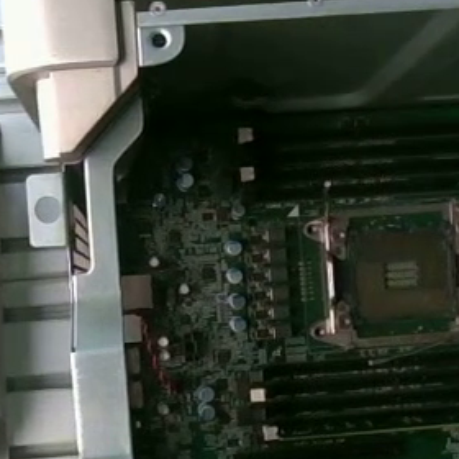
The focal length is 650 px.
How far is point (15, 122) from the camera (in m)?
0.37
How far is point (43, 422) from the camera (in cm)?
37.0
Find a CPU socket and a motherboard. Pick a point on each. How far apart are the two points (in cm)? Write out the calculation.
CPU socket: pixel (397, 263), depth ≈ 35.2 cm
Motherboard: pixel (389, 315), depth ≈ 35.2 cm
Gap across the image ≈ 2.9 cm
Depth gap = 35.2 - 35.2 = 0.0 cm
Straight-line distance = √(gap across the image² + depth gap²) = √(2.9² + 0.0²) = 2.9 cm
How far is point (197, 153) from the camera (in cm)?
35.0
